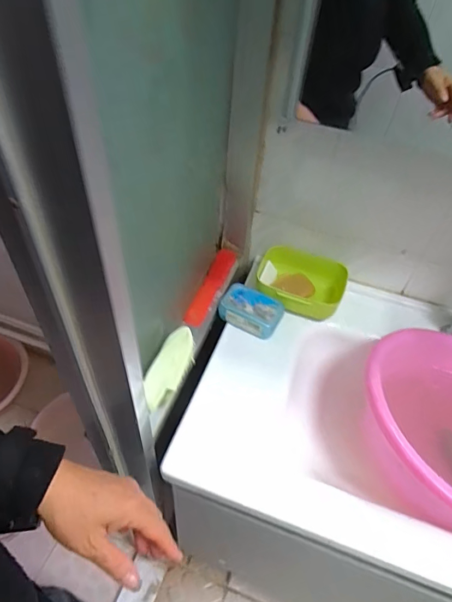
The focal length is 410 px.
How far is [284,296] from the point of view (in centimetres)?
73.7

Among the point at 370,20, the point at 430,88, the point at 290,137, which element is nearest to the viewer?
the point at 290,137

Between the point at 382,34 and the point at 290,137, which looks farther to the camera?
the point at 382,34

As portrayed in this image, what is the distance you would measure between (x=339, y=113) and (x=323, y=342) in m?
0.745

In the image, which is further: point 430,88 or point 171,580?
point 171,580

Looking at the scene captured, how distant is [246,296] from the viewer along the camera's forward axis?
740 millimetres

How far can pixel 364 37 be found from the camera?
3.208 feet

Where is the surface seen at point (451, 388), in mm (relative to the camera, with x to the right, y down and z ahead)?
(440, 171, 806)

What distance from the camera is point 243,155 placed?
718 mm

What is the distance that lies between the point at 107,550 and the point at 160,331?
1.147 feet

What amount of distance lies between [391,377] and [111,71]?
756 mm

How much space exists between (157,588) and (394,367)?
887 millimetres

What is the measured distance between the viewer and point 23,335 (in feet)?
5.146

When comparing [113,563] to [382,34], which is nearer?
[113,563]

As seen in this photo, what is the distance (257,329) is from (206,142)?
326 mm

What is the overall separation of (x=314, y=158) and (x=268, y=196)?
120 mm

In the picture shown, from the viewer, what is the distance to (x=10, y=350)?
152.7 centimetres

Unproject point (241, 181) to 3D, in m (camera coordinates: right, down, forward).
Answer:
(0.028, -0.219, 0.754)

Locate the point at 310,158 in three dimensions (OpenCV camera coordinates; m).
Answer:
(0.140, -0.236, 0.683)

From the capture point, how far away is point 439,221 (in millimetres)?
694

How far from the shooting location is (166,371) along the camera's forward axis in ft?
1.946

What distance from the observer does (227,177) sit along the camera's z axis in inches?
29.41

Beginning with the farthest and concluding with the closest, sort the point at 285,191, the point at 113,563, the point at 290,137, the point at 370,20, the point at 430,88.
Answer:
the point at 430,88, the point at 370,20, the point at 285,191, the point at 290,137, the point at 113,563
